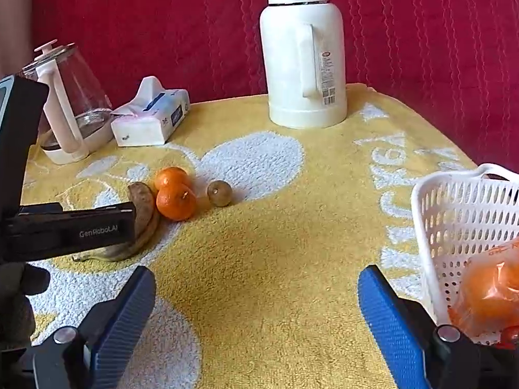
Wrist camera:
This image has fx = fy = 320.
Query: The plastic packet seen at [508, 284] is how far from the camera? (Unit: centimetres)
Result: Depth: 13.3 cm.
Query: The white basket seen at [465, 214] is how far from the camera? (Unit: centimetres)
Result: Depth: 20.1 cm.
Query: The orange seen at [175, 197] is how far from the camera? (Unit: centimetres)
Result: Depth: 29.8 cm.
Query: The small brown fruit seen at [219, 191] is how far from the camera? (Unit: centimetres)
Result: Depth: 31.5 cm.
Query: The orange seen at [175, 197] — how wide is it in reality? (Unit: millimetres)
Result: 39 mm, roughly.
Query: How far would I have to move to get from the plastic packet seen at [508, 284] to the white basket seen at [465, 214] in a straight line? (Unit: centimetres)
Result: 7.8 cm or so.
